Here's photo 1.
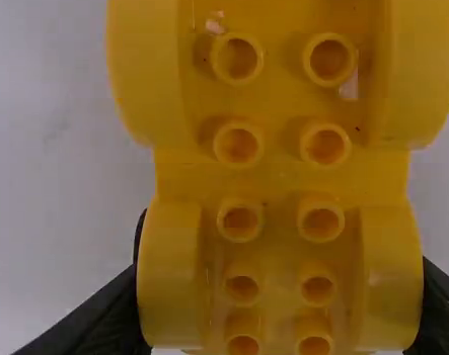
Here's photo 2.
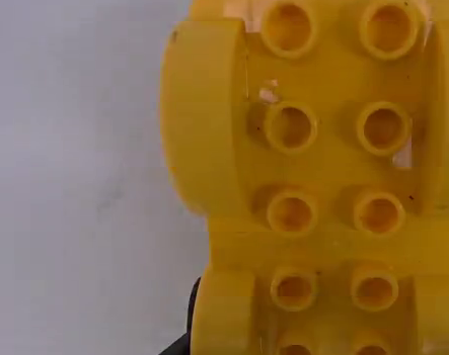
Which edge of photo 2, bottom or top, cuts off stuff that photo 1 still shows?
bottom

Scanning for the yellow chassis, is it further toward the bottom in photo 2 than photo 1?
yes

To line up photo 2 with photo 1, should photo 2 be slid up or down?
up

